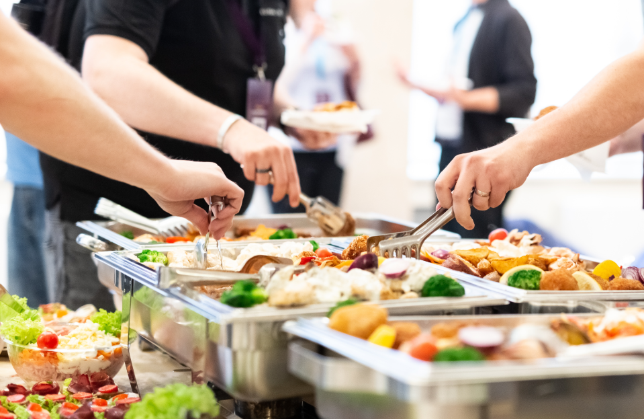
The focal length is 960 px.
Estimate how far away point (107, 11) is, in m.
1.63
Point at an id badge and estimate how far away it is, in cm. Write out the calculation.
Pixel: (259, 101)
Opposite edges: (258, 78), (260, 128)
Apparent span = √((260 − 258)² + (128 − 78)²) = 50 px
True span ≈ 9.5 cm
Depth = focal length × true span / apparent span = 960 × 9.5 / 50 = 182.4 cm
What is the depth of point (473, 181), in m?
1.25
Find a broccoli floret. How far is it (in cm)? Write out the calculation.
Pixel: (458, 355)
Opposite edges: (434, 356), (482, 354)
Apparent span = √((482 − 434)² + (356 − 354)²) = 48 px
True span ≈ 4.8 cm
Depth = focal length × true span / apparent span = 960 × 4.8 / 48 = 96.0 cm
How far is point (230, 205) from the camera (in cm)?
130.9
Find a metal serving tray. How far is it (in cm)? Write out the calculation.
Pixel: (236, 332)
Opposite edges: (125, 322), (505, 302)
Apparent span = √((505 − 125)² + (322 − 302)²) = 381 px
True span ≈ 43.0 cm
Depth = focal length × true span / apparent span = 960 × 43.0 / 381 = 108.3 cm
